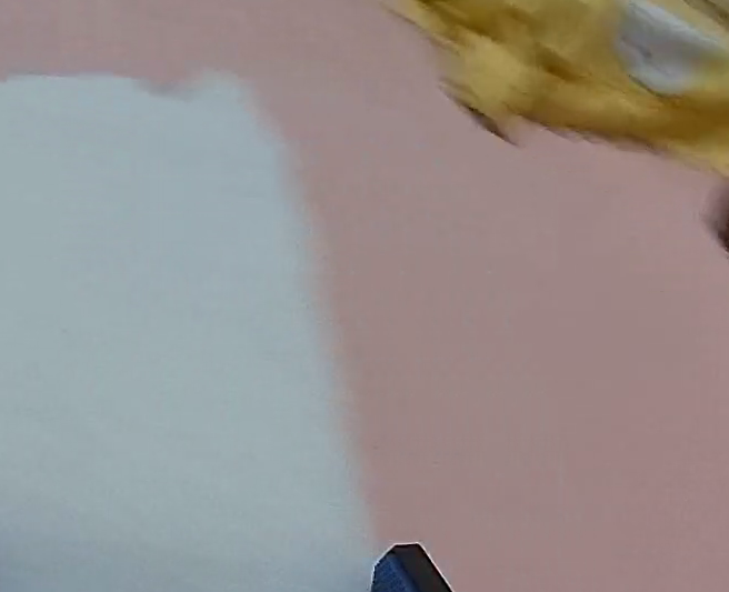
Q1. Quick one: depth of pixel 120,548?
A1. 12.2 centimeters from the camera.

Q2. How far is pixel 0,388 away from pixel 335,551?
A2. Around 8.6 centimeters.

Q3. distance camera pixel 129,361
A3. Around 15.9 centimeters.

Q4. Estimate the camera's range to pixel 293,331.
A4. Its depth is about 18.5 centimeters.

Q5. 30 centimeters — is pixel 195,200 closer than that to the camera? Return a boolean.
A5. True

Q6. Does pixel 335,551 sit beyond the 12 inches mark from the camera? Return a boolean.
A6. False

